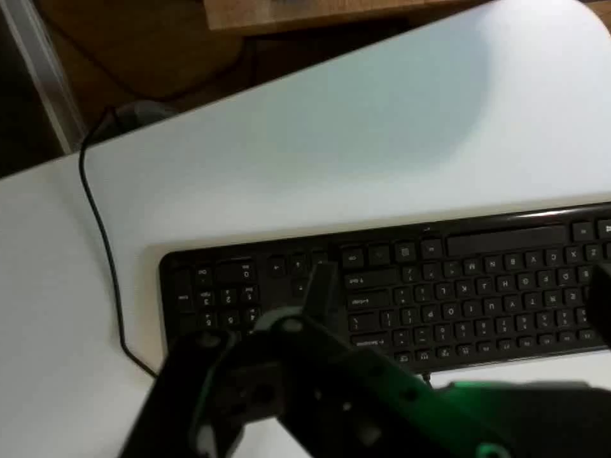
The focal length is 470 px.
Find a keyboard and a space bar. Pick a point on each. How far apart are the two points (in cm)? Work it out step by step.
Keyboard: at (466, 288), depth ≈ 42.3 cm
Space bar: at (531, 237), depth ≈ 42.4 cm
Offset across the image ≈ 7.5 cm
Depth offset = 42.4 − 42.3 = 0.1 cm
Straight-line distance = √(offset across the image² + depth offset²) = √(7.5² + 0.1²) = 7.5 cm
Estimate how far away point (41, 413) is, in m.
0.431
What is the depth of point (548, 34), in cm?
42.2
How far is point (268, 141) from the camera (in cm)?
41.8
